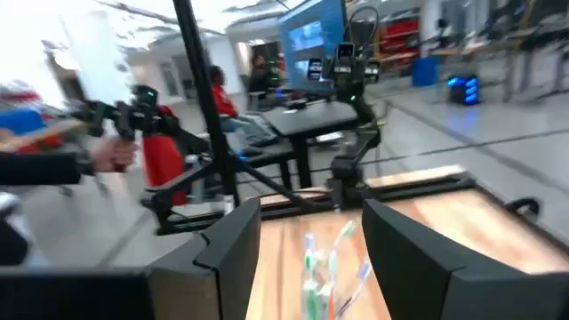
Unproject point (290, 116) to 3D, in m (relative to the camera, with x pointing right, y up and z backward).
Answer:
(0.032, 0.251, -1.617)

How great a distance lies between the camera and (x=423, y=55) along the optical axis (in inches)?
231.74

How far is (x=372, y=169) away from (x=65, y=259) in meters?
3.072

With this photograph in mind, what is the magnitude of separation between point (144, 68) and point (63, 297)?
590.2cm

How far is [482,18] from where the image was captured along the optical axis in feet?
16.492

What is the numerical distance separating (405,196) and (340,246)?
11.68 inches

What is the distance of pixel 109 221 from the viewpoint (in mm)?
3094

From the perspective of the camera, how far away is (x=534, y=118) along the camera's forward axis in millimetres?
3652

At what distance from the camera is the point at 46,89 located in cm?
436.0

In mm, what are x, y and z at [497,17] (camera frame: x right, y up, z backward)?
(3386, 2299, -4557)

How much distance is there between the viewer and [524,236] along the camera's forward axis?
0.652 metres

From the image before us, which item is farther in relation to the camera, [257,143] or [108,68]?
[108,68]

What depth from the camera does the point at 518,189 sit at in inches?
91.94

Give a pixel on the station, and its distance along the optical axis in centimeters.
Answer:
(324, 266), 67.5 centimeters

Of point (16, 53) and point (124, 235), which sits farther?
point (16, 53)

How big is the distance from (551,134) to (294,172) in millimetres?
3386

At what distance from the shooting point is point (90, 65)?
3750 mm

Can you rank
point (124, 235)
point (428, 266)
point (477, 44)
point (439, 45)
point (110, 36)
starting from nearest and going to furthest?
1. point (428, 266)
2. point (124, 235)
3. point (110, 36)
4. point (477, 44)
5. point (439, 45)
